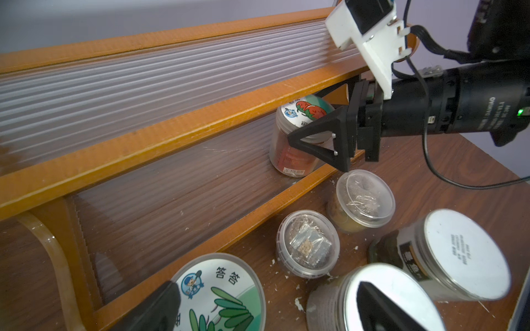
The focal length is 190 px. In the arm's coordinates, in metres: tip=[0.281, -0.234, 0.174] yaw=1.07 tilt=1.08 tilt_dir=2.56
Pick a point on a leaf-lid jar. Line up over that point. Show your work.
Leaf-lid jar: at (227, 289)
Where the gripper would land: (251, 292)
Error right in the image ≈ -0.020 m
Error up in the image ≈ 0.001 m
Image right, in the arm's axes = (cos(yaw), sin(yaw)) = (cos(1.07), sin(1.07)) = (0.480, 0.877)
Image up, in the arm's axes = (-sin(yaw), cos(yaw)) = (-0.877, 0.480)
Move = error right × image right + error up × image up = -0.020 × (0.480, 0.877) + 0.001 × (-0.877, 0.480) = (-0.010, -0.017) m
New position = tip + move = (0.281, -0.234) + (-0.010, -0.017) = (0.271, -0.251) m
Length of the move = √((-0.010)² + (-0.017)²) = 0.01972 m
Lined up before the move (within 0.02 m)? 0.01972 < 0.02, so yes
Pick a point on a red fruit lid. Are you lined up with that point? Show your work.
Red fruit lid: at (302, 111)
Where the gripper would land: (251, 292)
Error right in the image ≈ 0.056 m
Error up in the image ≈ 0.189 m
Image right, in the arm's axes = (cos(yaw), sin(yaw)) = (cos(1.07), sin(1.07)) = (0.480, 0.877)
Image up, in the arm's axes = (-sin(yaw), cos(yaw)) = (-0.877, 0.480)
Move = error right × image right + error up × image up = 0.056 × (0.480, 0.877) + 0.189 × (-0.877, 0.480) = (-0.139, 0.140) m
New position = tip + move = (0.281, -0.234) + (-0.139, 0.140) = (0.142, -0.094) m
Length of the move = √((-0.139)² + 0.140²) = 0.197 m
Lined up (within 0.02 m)? 0.197 ≥ 0.02, so no
